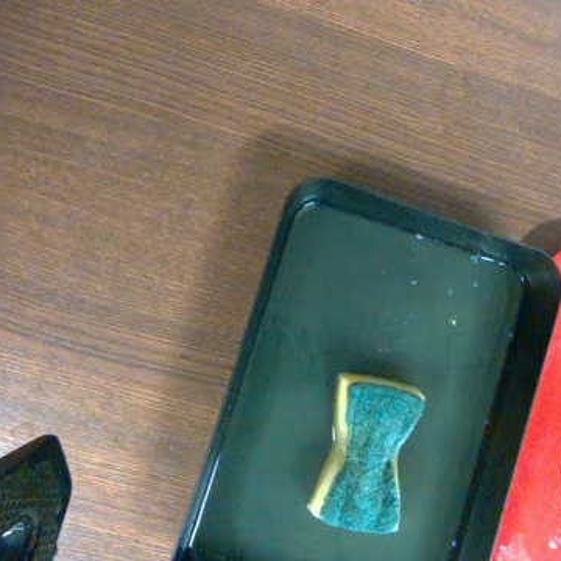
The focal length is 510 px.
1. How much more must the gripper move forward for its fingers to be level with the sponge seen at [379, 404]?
18.1 centimetres
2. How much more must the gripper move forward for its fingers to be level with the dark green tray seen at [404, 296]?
24.0 centimetres
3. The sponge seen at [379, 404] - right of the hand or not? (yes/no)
yes
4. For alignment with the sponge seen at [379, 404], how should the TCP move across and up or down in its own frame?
3.7 centimetres right, 13.7 centimetres down
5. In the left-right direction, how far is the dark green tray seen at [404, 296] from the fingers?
5.8 centimetres right
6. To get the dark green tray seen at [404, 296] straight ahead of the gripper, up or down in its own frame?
down
